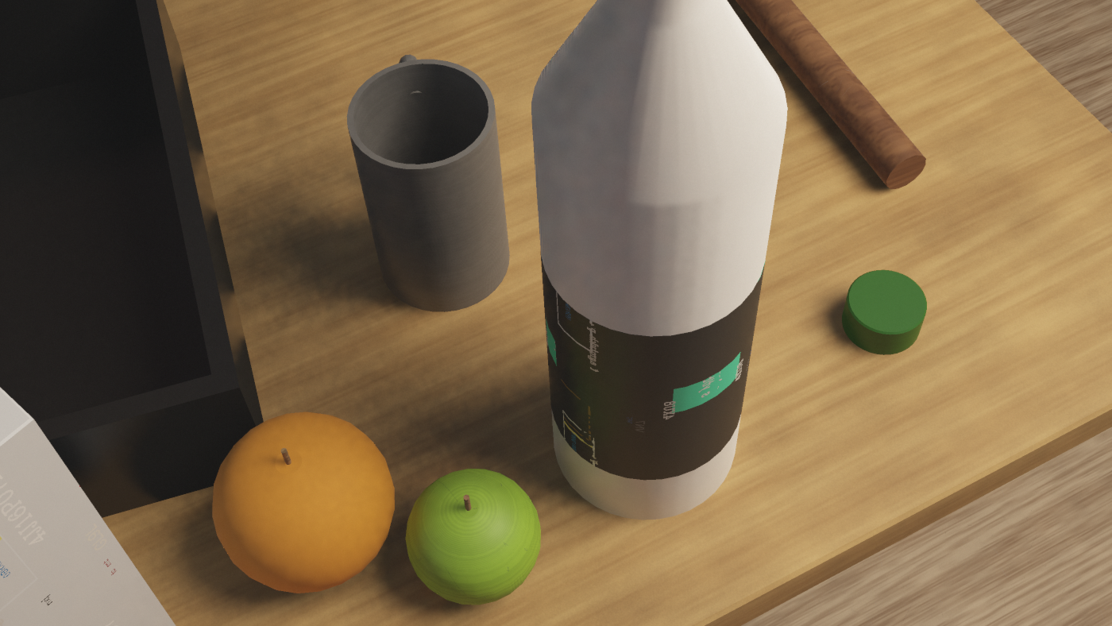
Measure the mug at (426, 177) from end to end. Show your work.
Physical span ≈ 13.2 cm
Edge pixels: (415, 56), (440, 311)
Apparent span = √((440 − 415)² + (311 − 56)²) = 256 px
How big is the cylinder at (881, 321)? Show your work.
Physical span ≈ 4.3 cm
Edge pixels: (874, 352), (894, 271)
Apparent span = √((894 − 874)² + (352 − 271)²) = 83 px
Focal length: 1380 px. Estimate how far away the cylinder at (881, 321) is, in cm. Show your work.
Distance from the camera = focal length × physical span ÷ apparent span = 1380 × 4.3 ÷ 83 = 71.5 cm
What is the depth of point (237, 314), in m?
0.698
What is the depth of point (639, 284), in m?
0.487
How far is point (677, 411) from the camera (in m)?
0.560
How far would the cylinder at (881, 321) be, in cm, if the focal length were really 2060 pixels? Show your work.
Distance from the camera = focal length × physical span ÷ apparent span = 2060 × 4.3 ÷ 83 = 106.7 cm
